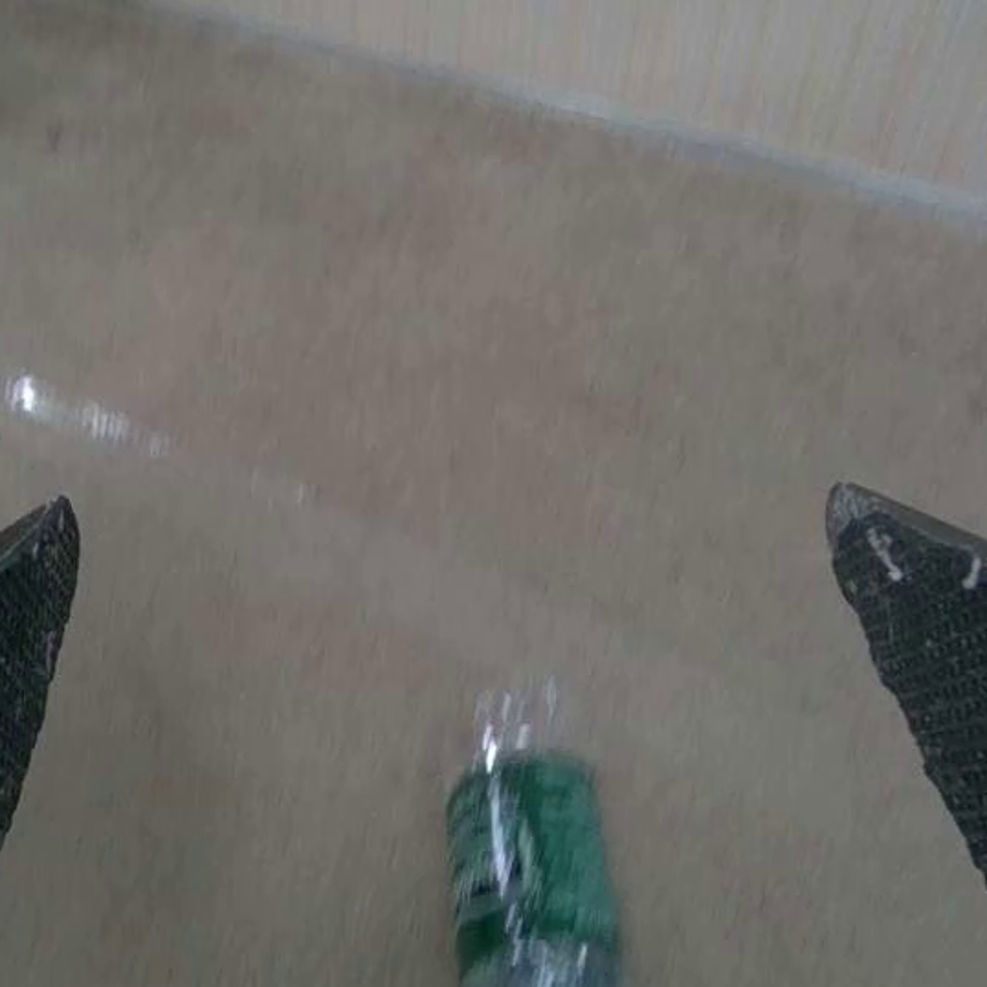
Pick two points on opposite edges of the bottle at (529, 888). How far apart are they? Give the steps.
Real size ≈ 5.3 cm
Opposite edges: (453, 896), (610, 881)
Apparent size = √((610 - 453)² + (896 - 881)²) = 158 px
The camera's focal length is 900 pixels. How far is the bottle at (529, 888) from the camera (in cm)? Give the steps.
Distance from the camera = focal length × real size / apparent size = 900 × 5.3 / 158 = 30.2 cm
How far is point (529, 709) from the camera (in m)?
0.352
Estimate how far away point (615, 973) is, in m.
0.294
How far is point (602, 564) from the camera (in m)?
0.397
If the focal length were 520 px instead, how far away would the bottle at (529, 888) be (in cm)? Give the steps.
Distance from the camera = focal length × real size / apparent size = 520 × 5.3 / 158 = 17.4 cm
